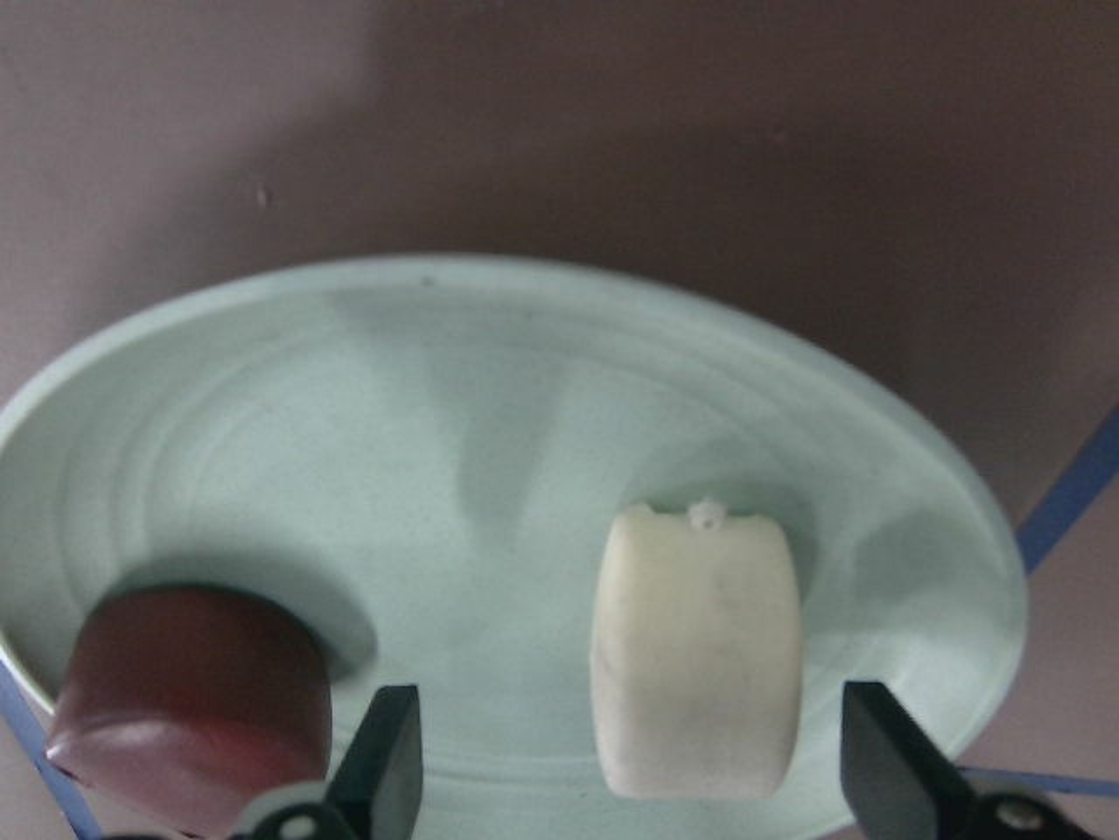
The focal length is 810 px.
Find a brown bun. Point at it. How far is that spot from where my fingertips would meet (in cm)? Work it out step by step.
Where the fingertips would meet: at (626, 713), depth ≈ 16.0 cm
Brown bun: at (194, 699), depth ≈ 15.4 cm
Ahead = object depth − fingertip depth = 15.4 − 16.0 = -0.6 cm
Right of the fingertips ≈ -8.3 cm
Down from the fingertips ≈ -0.5 cm
Total distance = √(ahead² + right² + down²) = √((-0.6)² + (-8.3)² + (-0.5)²) = 8.3 cm
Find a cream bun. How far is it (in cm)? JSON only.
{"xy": [696, 646], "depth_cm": 13.7}
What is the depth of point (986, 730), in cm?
21.5
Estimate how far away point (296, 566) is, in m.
0.174
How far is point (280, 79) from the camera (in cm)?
10.9
